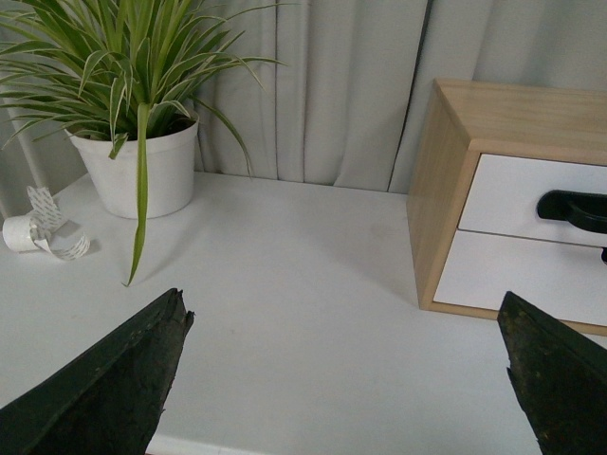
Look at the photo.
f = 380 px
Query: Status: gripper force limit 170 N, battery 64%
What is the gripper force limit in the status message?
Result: It is 170 N.
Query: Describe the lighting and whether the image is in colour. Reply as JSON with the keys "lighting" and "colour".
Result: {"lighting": "soft and even", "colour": true}
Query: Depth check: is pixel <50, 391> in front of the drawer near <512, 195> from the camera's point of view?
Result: yes
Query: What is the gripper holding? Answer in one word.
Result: Nothing
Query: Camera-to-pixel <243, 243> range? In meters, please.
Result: I'd estimate 0.548 m.
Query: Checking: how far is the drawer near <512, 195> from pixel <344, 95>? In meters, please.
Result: That's roughly 0.342 m.
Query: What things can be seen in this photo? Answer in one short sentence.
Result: A potted plant, a curled white strip, a wooden cabinet with white fronts and black handles, a white surface, a pale curtain and two dark gripper fingers.
